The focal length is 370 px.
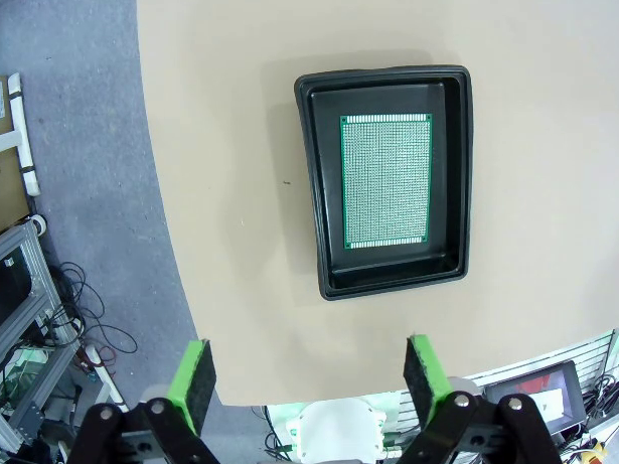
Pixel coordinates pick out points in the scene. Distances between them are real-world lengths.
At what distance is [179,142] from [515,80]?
1.007ft

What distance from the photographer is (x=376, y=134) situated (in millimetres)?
292

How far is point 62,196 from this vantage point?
1173 millimetres

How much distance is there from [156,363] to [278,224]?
59.32 inches

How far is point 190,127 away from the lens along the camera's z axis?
0.283 m

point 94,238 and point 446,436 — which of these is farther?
point 94,238

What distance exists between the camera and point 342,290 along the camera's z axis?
320mm

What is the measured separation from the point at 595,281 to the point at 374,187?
350 mm

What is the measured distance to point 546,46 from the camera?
26.3 centimetres

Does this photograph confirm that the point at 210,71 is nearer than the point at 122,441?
No

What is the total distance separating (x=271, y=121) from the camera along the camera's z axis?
0.936 ft

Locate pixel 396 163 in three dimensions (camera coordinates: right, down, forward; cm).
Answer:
(7.4, -5.9, 30.3)

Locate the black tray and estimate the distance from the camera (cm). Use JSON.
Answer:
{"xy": [315, 169], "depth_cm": 27.1}

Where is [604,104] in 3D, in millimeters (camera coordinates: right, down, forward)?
(324, -141, 285)

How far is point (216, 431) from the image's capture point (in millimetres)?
1697

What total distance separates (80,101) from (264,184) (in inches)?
45.03

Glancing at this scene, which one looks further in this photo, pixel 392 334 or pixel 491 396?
pixel 491 396

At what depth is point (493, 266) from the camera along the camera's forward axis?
353mm
